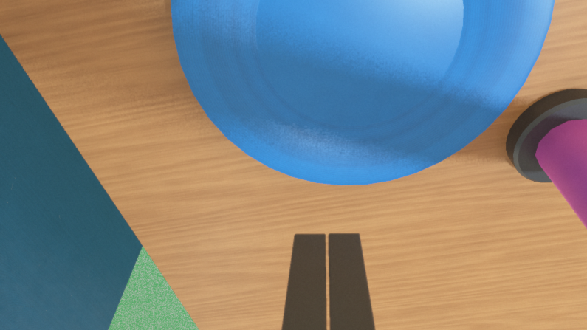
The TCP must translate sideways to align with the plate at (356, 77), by 2.7 cm to the right.
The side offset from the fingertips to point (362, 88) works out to 3.3 cm to the right.
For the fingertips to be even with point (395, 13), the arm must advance 22.0 cm.
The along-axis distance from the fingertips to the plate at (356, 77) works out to 22.1 cm.
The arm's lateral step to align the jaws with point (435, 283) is 14.8 cm to the right.
